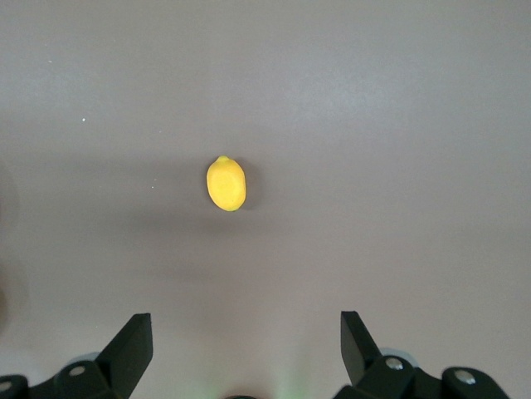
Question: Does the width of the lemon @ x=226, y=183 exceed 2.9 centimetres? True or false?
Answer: True.

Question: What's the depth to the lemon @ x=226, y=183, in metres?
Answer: 0.501 metres.

